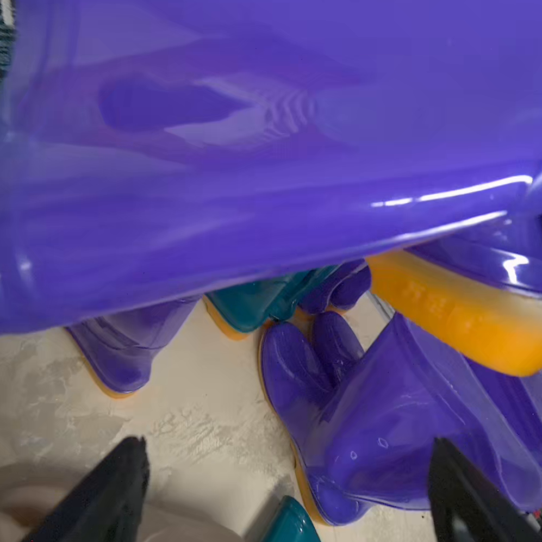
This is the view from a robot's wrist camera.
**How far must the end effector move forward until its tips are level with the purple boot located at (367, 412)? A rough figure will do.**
Still 0.18 m.

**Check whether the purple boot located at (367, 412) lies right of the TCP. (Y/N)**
Y.

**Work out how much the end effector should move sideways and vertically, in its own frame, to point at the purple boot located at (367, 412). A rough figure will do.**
It's 0.07 m to the right and 0.20 m down.

